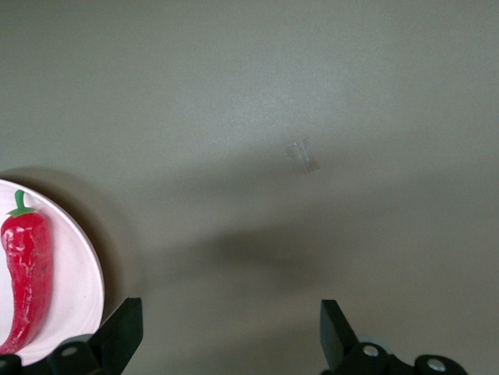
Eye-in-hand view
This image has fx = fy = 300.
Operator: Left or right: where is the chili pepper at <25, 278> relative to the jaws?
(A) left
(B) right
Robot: A
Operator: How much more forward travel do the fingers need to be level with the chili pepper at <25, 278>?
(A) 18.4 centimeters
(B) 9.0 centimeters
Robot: B
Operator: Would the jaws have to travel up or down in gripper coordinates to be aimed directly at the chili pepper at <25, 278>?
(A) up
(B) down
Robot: B
